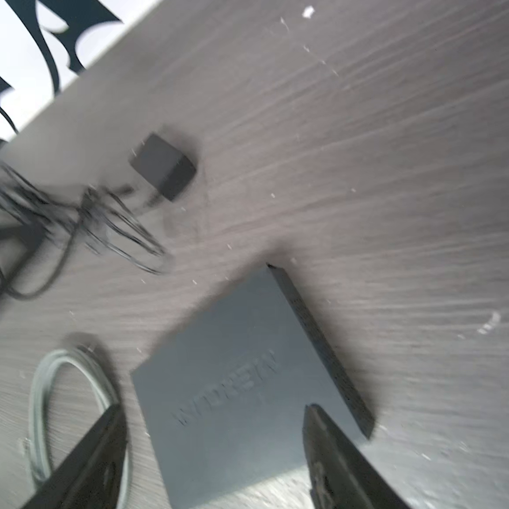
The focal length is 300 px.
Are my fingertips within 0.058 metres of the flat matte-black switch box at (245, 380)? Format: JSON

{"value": false}

